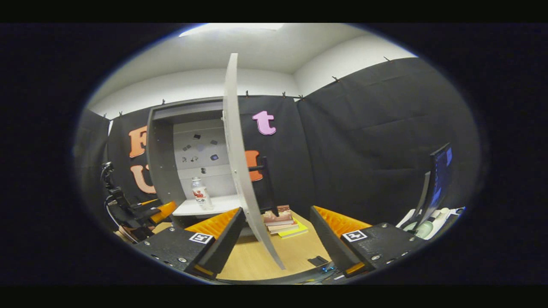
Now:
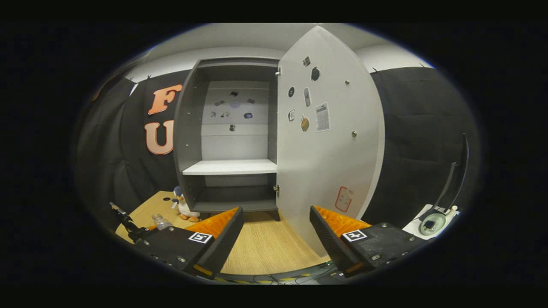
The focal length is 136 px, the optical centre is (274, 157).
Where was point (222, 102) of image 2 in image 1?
[188, 146]
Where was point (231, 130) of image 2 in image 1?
[203, 172]
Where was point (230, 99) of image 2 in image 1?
[195, 143]
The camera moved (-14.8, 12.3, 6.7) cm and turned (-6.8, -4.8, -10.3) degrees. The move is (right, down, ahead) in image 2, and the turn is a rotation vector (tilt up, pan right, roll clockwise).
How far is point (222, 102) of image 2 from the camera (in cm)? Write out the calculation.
In image 1: (188, 146)
Lens distortion: too large to triangulate
Depth by eye ≈ 76.1 cm
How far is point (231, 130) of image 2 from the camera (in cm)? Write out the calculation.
In image 1: (203, 172)
Lens distortion: too large to triangulate
Depth by eye ≈ 80.4 cm
